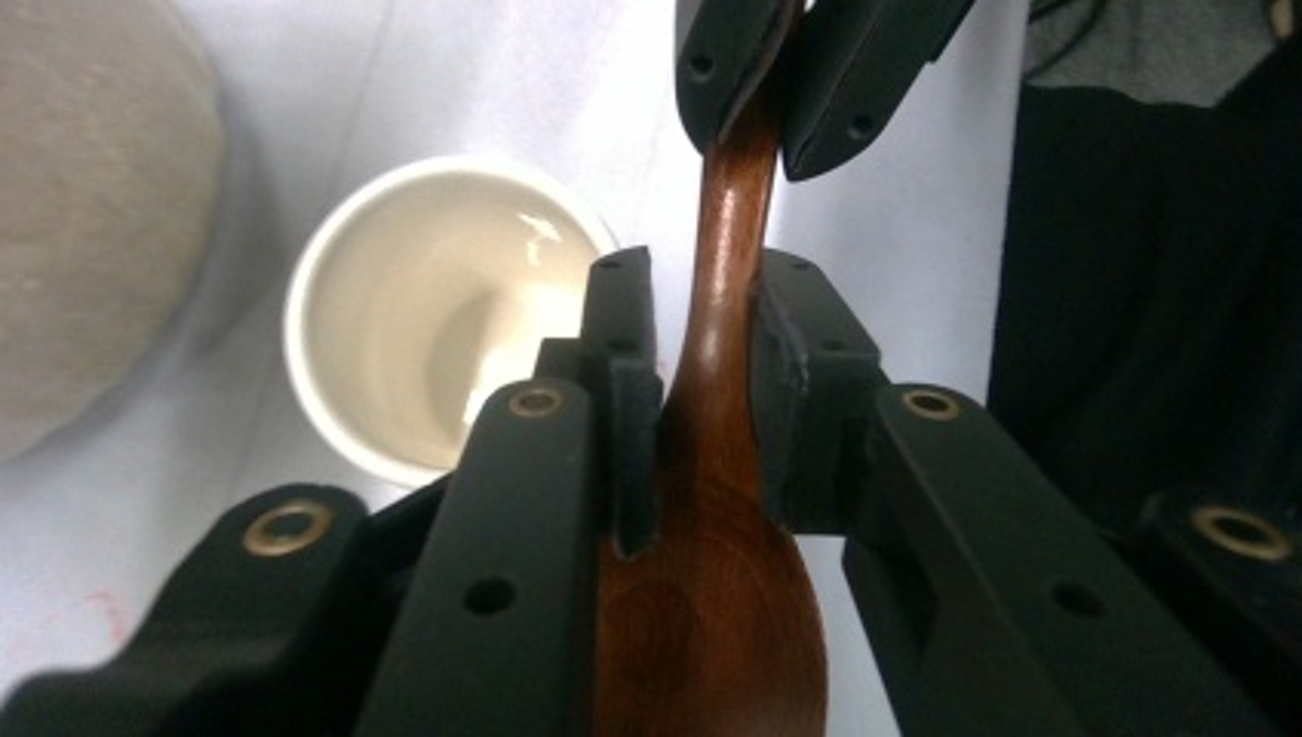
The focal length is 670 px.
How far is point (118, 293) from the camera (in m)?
0.15
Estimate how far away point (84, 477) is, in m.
0.18
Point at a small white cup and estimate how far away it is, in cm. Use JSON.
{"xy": [440, 271], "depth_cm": 15.7}
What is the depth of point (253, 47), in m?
0.20
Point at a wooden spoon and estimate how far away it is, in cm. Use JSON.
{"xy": [710, 658], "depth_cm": 8.7}
